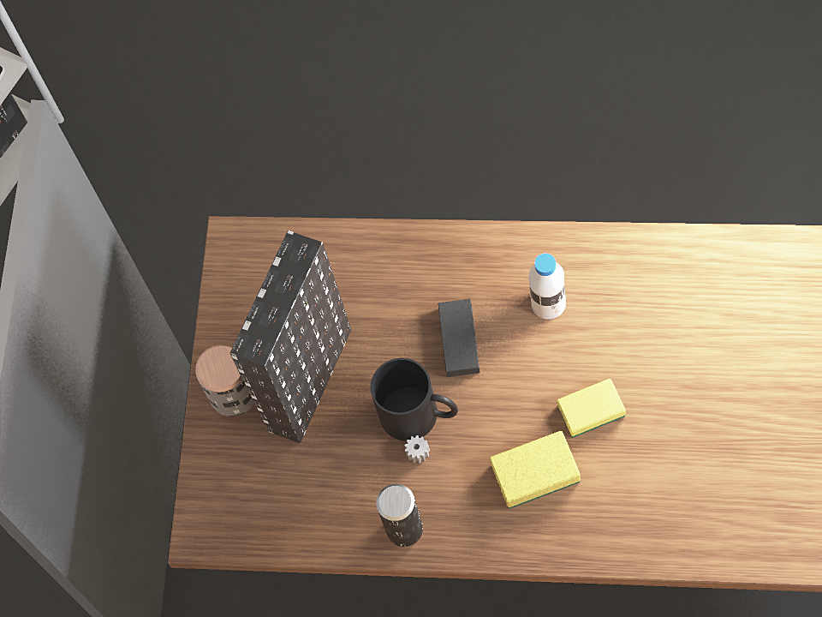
Q1. Tell me how far into the scene the can at column 399, row 515 sits, measured from the camera. Round it. Say it as you would aloud.
A1. Two hundred sixty-three centimetres

Q2. How much is the distance from the can at column 399, row 515 to the bottle at column 547, row 287? Round it. Say it as you would aloud.
A2. Forty centimetres

Q3. For this image, determine the depth of the gear at column 419, row 446. Round it. Say it as you would aloud.
A3. Two hundred seventy-nine centimetres

Q4. What's nearer the camera in this picture, the bottle at column 547, row 287 or point column 467, row 147?
A4. The bottle at column 547, row 287

Q5. Can you measure the sponge at column 591, row 408 to the gear at column 419, row 446? Round it. Say it as you would aloud.
A5. Twenty-six centimetres

Q6. How far away does the sponge at column 591, row 408 sit from the point where this was shot? Round it. Say it as you would aloud.
A6. Two hundred seventy-eight centimetres

Q7. What's the camera depth reading for point column 464, row 303? Round it. Say it as you would aloud.
A7. Two hundred eighty-six centimetres

